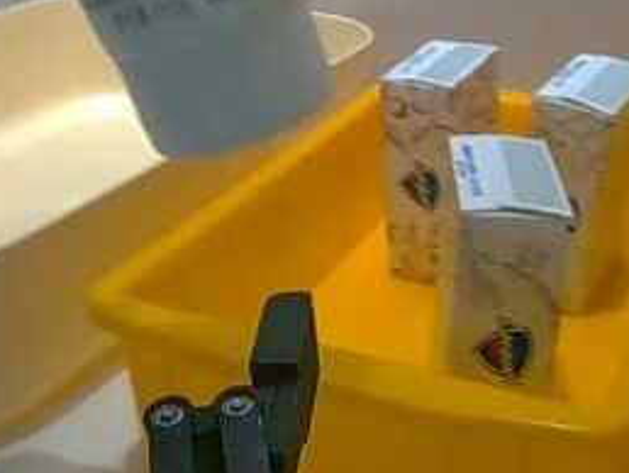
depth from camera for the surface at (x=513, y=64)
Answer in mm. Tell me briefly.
In this image, the depth of the surface at (x=513, y=64) is roughly 542 mm.
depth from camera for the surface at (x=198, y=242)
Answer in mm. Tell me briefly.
In this image, the depth of the surface at (x=198, y=242) is roughly 362 mm.
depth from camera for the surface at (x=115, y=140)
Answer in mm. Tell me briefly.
In this image, the depth of the surface at (x=115, y=140) is roughly 636 mm.
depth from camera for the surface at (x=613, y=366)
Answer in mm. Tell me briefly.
In this image, the depth of the surface at (x=613, y=366) is roughly 380 mm.
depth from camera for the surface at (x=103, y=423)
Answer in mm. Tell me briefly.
In this image, the depth of the surface at (x=103, y=423) is roughly 383 mm.
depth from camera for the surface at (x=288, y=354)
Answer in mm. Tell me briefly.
In this image, the depth of the surface at (x=288, y=354) is roughly 161 mm.
